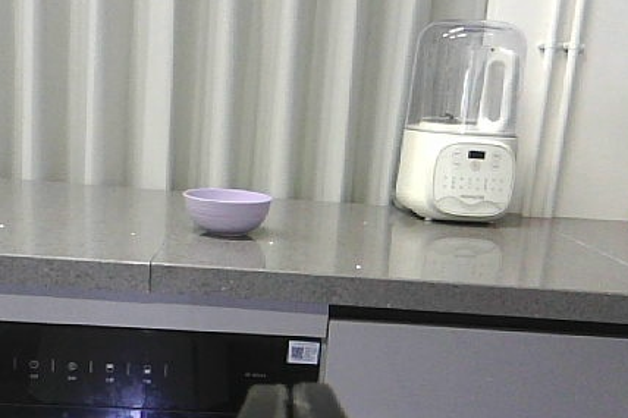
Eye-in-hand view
[INFO] the white jug appliance at pixel (458,140) width, estimated: 8.0 inches
[INFO] which farther the white jug appliance at pixel (458,140) vs the bowl at pixel (223,211): the white jug appliance
[INFO] est. length of the white jug appliance at pixel (458,140): 14.2 inches
[INFO] the bowl at pixel (223,211)–the white jug appliance at pixel (458,140) distance: 19.4 inches
